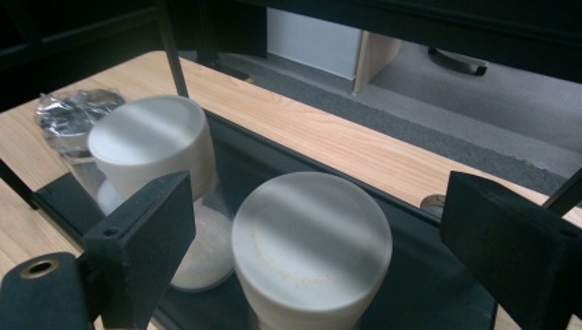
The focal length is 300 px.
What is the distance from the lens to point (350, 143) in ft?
1.29

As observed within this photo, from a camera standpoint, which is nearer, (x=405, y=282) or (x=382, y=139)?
(x=405, y=282)

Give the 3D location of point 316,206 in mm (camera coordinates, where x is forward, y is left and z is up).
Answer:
(138, -12, -19)

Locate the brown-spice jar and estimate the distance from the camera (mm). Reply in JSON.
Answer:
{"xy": [312, 248], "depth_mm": 122}

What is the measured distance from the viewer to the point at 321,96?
66.36 inches

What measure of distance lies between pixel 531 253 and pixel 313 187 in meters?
0.09

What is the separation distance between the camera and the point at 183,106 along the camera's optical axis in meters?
0.18

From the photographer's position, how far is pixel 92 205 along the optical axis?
0.31 metres

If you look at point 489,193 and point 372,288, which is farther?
point 372,288

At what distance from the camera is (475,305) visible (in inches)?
9.54

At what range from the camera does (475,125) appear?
1498mm

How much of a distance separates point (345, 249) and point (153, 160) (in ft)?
0.33

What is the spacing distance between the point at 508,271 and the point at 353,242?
59mm

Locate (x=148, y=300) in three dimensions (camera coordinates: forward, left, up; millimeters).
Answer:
(69, 33, -32)

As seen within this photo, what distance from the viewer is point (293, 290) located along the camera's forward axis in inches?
4.30

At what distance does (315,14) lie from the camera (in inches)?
8.05

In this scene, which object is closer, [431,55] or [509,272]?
[509,272]

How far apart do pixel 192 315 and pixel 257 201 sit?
14.7 cm
